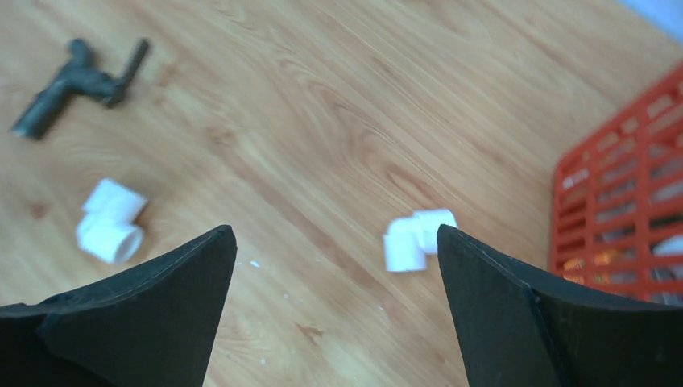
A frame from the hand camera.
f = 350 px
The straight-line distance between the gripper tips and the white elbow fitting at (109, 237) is 21.0 cm.
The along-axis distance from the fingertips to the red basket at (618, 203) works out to 6.2 cm.
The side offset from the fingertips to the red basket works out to 19.6 cm to the right.
